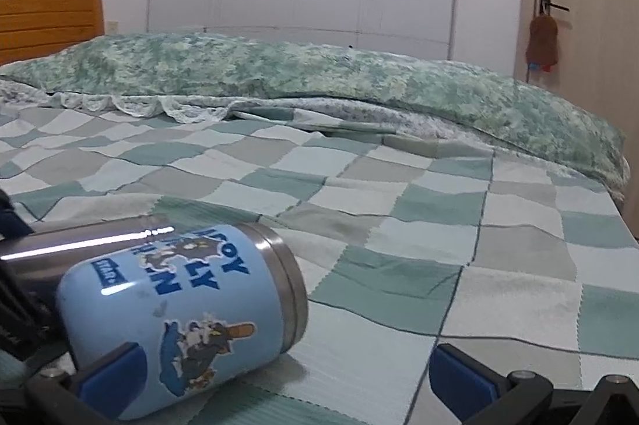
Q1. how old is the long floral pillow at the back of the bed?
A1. Can't tell its age from the photo.

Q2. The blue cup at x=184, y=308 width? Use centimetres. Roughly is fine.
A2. 8 cm.

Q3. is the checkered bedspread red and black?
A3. No, its checks are green, white and grey-beige.

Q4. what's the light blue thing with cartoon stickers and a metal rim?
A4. a cup or tumbler

